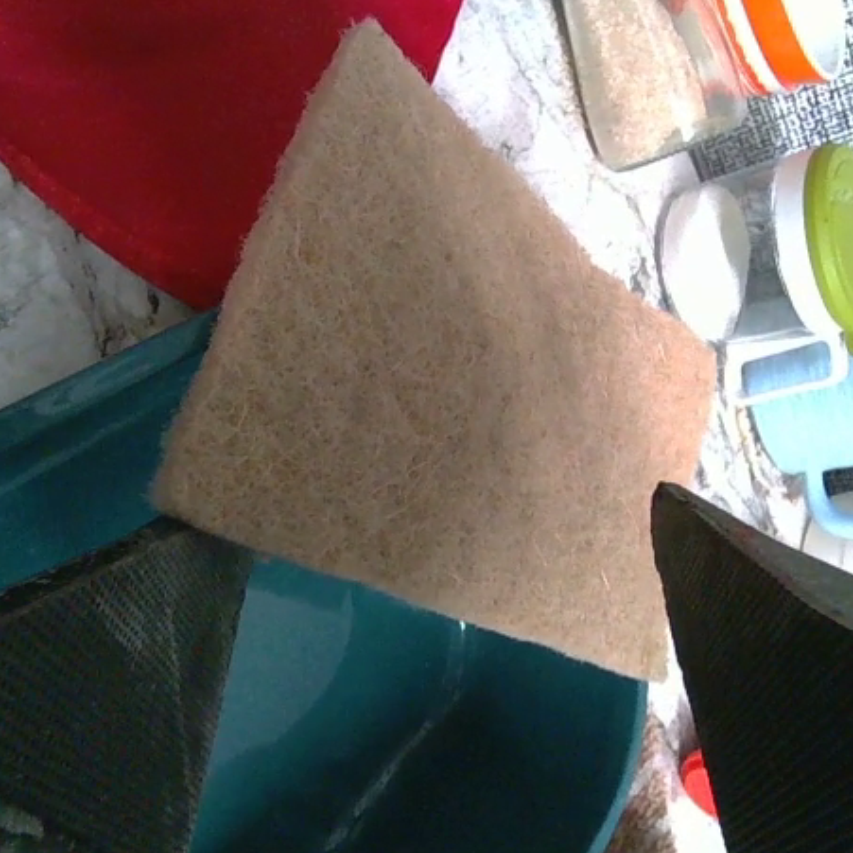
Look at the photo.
Distance the end effector must still advance to draw level with the red cloth at pixel 133,82?
=> 0.084 metres.
Must the end effector translate rightward to align with the red cloth at pixel 133,82? Return a boolean.
=> False
Distance the end effector must still advance to draw level with the jar at pixel 772,248?
=> 0.179 metres.
L/R offset to the jar at pixel 772,248 from the tips?
=> 0.144 metres right.
